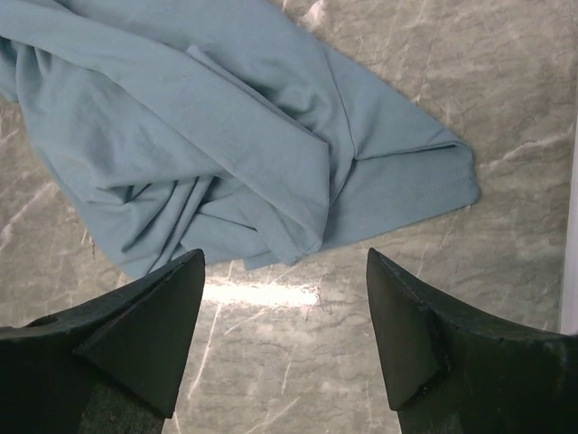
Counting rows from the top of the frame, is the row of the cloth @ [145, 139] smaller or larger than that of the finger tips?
The row number is smaller for the cloth @ [145, 139].

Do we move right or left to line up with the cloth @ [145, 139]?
Left, I think.

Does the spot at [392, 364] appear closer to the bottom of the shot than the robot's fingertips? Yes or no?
Yes.

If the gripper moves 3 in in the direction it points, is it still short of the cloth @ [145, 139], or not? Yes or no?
yes

